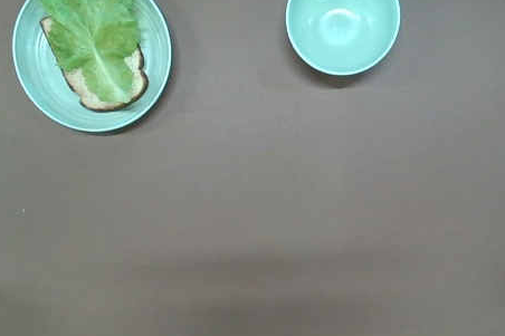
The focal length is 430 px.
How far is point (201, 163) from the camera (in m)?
0.582
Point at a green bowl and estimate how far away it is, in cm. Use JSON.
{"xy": [343, 16], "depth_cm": 54.9}
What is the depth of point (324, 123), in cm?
57.6
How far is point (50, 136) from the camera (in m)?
0.578
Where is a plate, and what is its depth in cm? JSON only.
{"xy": [40, 76], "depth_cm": 55.6}
